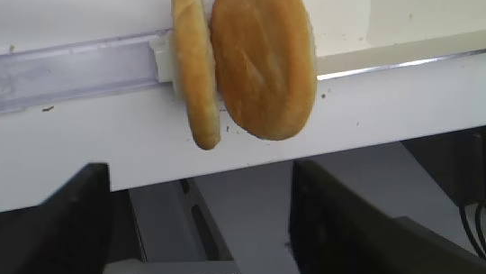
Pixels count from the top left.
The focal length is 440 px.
wrist-cam fingertip alignment to the bun seen at column 263, row 42 (mm) ... 32 right / 13 up
distance camera to the bun seen at column 263, row 42 (mm) ... 219
